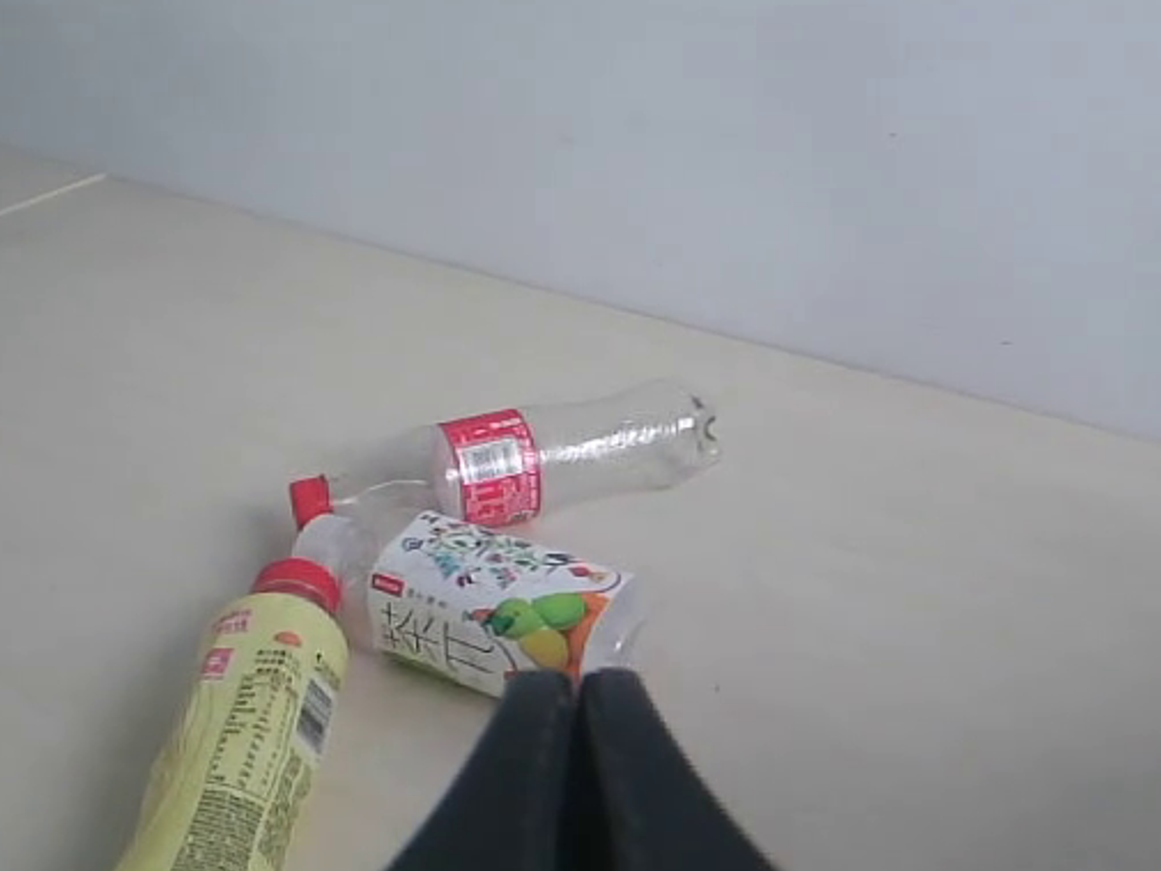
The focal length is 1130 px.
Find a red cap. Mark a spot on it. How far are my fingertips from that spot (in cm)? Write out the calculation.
Where the fingertips would meet: pixel (583, 755), depth ≈ 12.0 cm
Red cap: pixel (300, 575), depth ≈ 52.0 cm
Forward = object depth - fingertip depth = 52.0 - 12.0 = 40.0 cm
Right of the fingertips ≈ -12.5 cm
Down from the fingertips ≈ 3.0 cm
Distance = sqrt(forward^2 + right^2 + down^2) = sqrt(40.0^2 + (-12.5)^2 + 3.0^2) = 42.0 cm
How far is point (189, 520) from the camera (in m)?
0.638
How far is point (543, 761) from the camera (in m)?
0.095
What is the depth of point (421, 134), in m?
0.897
